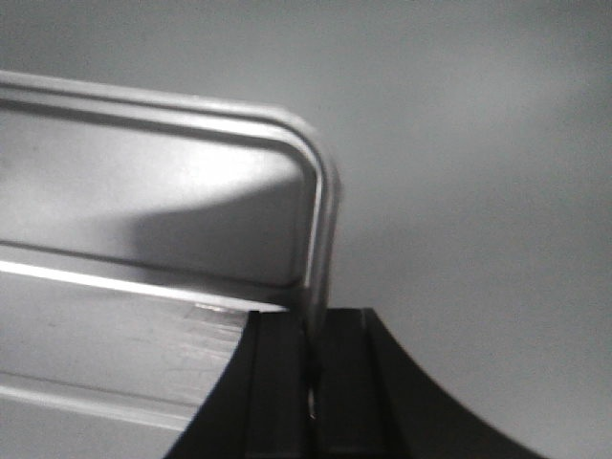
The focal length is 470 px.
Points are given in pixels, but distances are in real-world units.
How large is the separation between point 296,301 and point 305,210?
0.080 ft

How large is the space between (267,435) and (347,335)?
0.033 m

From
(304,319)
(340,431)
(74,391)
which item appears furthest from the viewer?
(74,391)

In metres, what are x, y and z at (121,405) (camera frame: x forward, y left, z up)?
(0.207, 0.080, -0.083)

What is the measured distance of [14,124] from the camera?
0.437 feet

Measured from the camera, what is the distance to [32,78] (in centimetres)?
12.7

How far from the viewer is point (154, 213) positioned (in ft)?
0.440

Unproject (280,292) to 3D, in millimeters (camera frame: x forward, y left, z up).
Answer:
(128, 7, -21)

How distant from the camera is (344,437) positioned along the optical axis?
0.252ft

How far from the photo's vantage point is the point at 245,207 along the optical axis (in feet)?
0.425

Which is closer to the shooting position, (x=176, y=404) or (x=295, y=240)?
(x=295, y=240)

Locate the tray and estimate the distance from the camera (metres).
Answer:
(154, 220), 0.134 metres

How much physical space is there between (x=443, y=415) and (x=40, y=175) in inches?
4.85

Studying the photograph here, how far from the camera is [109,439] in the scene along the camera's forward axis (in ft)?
0.705

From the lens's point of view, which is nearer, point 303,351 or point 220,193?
point 303,351

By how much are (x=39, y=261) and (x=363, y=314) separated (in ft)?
0.319

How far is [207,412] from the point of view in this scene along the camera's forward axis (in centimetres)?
7.8

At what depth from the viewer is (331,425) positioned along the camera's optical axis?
0.079 metres
